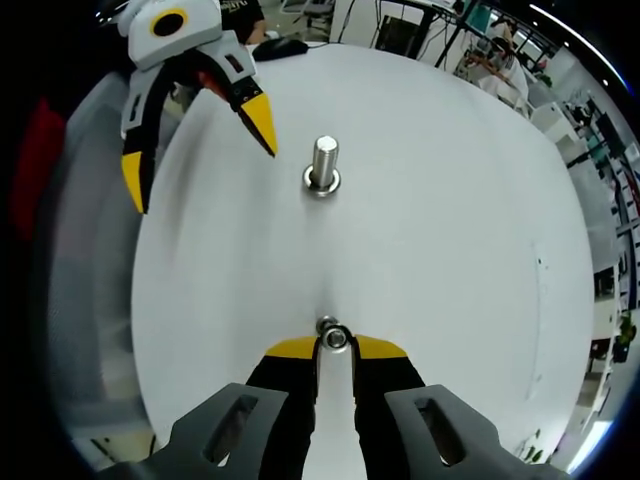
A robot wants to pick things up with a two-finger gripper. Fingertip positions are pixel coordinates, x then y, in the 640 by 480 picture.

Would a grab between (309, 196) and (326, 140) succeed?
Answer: Yes

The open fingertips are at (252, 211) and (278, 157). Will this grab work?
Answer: No

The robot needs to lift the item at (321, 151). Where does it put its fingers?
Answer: [[295, 181], [347, 154]]

